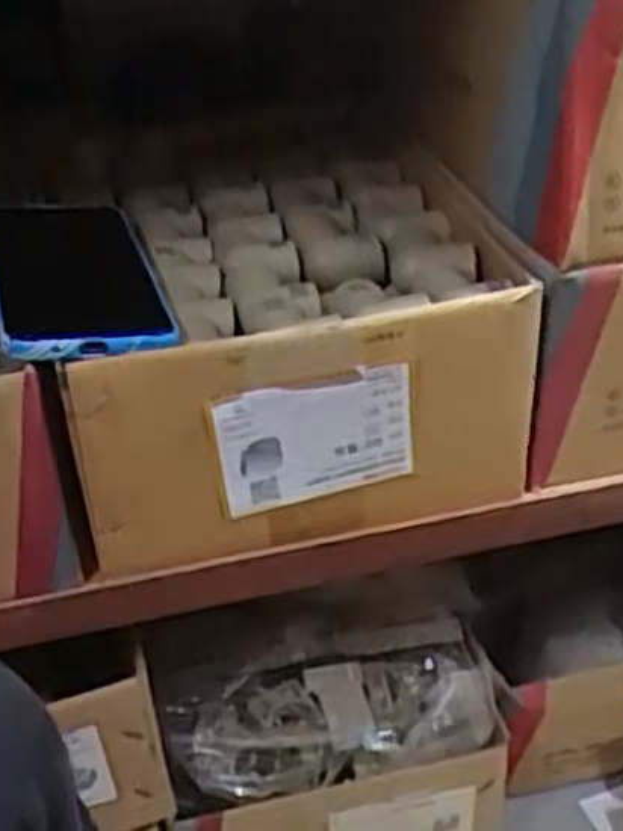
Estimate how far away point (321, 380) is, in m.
0.52
